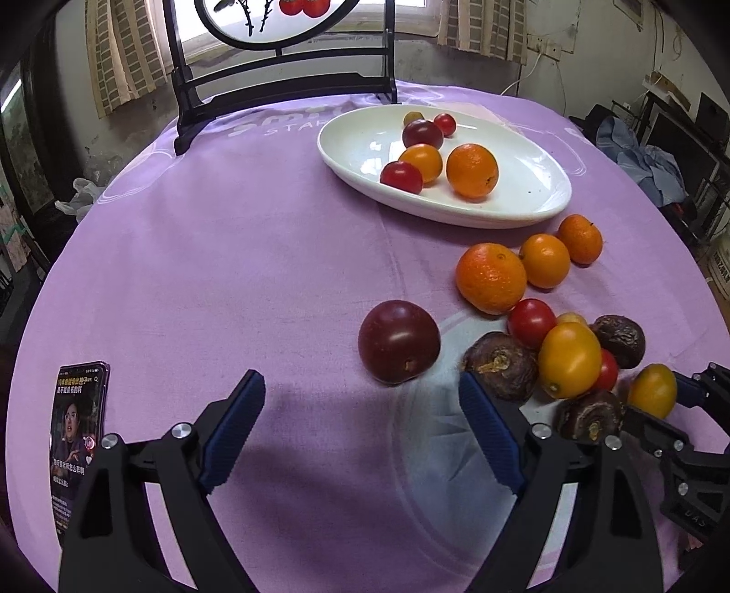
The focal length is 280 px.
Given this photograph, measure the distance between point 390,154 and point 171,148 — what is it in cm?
36.8

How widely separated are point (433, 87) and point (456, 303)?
1.646 ft

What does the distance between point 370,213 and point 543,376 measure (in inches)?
6.46

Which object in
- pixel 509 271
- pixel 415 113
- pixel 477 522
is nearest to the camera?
pixel 477 522

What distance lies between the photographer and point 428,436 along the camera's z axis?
4.78 inches

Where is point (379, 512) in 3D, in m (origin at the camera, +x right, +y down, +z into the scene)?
(0.008, 0.096, 0.100)

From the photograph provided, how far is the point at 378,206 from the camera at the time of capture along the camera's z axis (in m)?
0.213

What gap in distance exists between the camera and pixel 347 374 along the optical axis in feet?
0.461

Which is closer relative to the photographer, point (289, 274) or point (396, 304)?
point (396, 304)

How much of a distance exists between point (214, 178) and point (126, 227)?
0.372ft

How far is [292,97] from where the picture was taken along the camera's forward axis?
1.172ft

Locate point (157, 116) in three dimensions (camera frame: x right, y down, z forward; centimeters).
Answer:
(-83.8, -75.9, 73.2)

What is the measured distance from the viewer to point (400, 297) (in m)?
0.166

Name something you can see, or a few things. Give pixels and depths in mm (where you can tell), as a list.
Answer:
- dark plum [398,341]: 118 mm
- phone [78,434]

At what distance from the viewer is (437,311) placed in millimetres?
160

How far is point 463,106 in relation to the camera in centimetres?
36.4

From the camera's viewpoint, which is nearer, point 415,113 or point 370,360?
point 370,360

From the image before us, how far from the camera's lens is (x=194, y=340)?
0.150 meters
